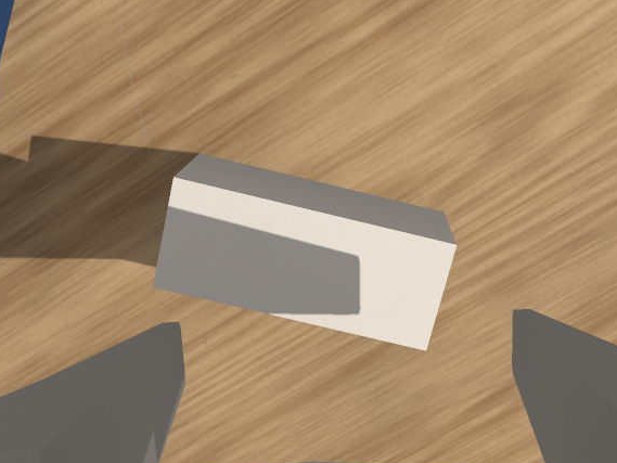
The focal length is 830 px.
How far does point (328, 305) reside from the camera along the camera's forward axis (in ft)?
0.556

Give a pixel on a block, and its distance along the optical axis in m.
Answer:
[305, 251], 0.167 m

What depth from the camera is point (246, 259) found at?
0.551 ft

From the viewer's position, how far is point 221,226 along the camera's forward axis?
166 millimetres

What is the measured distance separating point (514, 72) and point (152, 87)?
0.265 feet

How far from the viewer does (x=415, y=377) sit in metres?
0.202

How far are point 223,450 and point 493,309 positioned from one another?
77 mm

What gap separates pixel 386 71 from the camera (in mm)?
183

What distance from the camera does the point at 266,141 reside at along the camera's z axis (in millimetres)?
189

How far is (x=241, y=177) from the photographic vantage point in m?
0.177

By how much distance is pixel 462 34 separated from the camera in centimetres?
18.0

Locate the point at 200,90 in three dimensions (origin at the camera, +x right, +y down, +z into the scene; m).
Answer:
(-0.024, -0.032, 0.187)

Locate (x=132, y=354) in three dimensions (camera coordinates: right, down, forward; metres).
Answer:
(-0.027, 0.019, 0.126)
